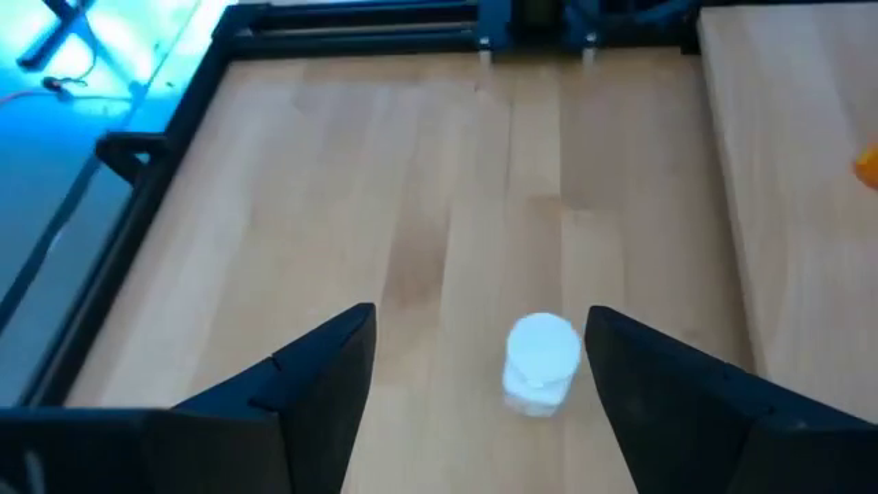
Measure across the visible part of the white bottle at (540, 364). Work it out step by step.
Physical size ~ 3.6 cm
Edges: (507, 361), (577, 369)
Size in pixels = sqrt((577 - 507)**2 + (369 - 361)**2) = 70 px
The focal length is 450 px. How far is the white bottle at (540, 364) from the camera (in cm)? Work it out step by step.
Distance = focal length * physical size / size in pixels = 450 * 3.6 / 70 = 23.1 cm
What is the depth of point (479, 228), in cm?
37.9
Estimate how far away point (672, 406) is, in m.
0.072
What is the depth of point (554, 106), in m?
0.436
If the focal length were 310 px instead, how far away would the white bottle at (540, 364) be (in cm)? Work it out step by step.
Distance = focal length * physical size / size in pixels = 310 * 3.6 / 70 = 15.9 cm
